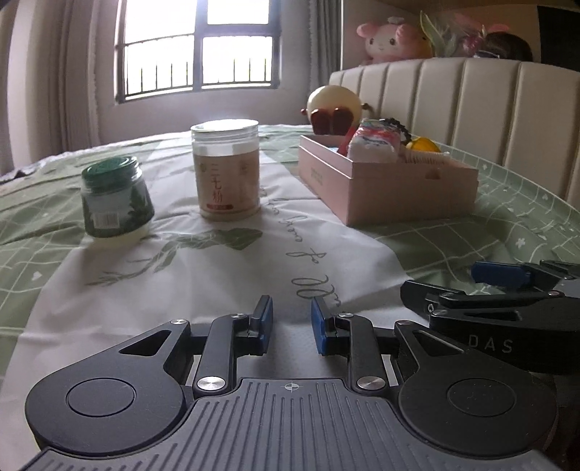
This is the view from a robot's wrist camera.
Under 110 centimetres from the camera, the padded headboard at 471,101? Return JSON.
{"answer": true}
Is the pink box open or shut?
Open, with things inside
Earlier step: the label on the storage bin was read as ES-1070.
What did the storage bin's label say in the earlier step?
ES-1070
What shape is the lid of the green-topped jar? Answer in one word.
Round
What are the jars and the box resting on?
A bed with a leaf-patterned cover
